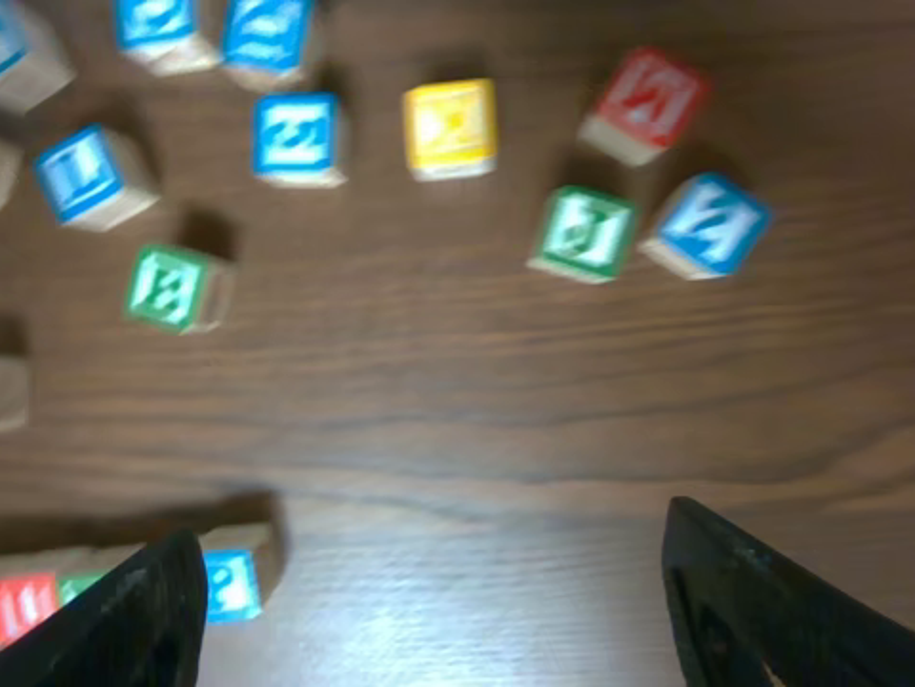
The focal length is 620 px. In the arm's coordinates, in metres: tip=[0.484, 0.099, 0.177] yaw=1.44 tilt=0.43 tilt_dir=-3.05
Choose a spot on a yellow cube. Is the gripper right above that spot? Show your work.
Yellow cube: pixel (448, 107)
Where the gripper would land: (457, 417)
Error right in the picture ~ -0.003 m
Error up in the picture ~ 0.125 m
Picture right, in the arm's axes = (cos(yaw), sin(yaw)) = (cos(1.44), sin(1.44)) = (0.130, 0.991)
Picture up, in the arm's axes = (-sin(yaw), cos(yaw)) = (-0.991, 0.130)
Move = error right * picture right + error up * picture up = -0.003 * (0.130, 0.991) + 0.125 * (-0.991, 0.130) = (-0.124, 0.013) m
New position = tip + move = (0.484, 0.099) + (-0.124, 0.013) = (0.360, 0.112) m
Length of the move = sqrt((-0.124)**2 + 0.013**2) = 0.125 m
Lined up (within 0.02 m)? 0.125 >= 0.02, so no
